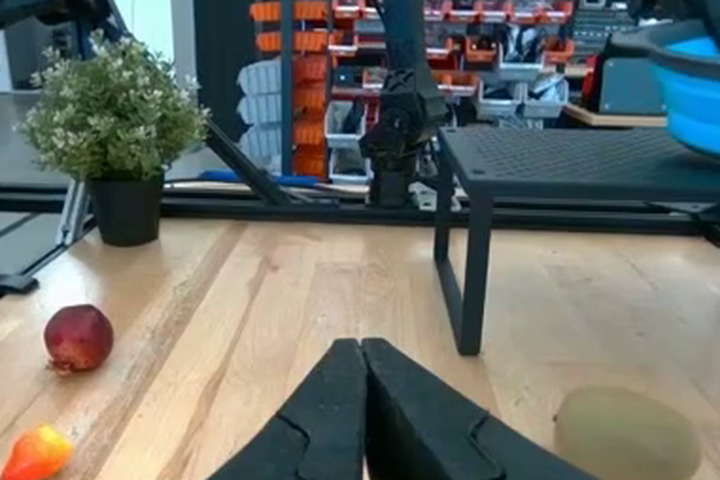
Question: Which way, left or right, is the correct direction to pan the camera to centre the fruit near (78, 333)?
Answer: Left.

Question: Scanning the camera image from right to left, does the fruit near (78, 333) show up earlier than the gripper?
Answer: No.

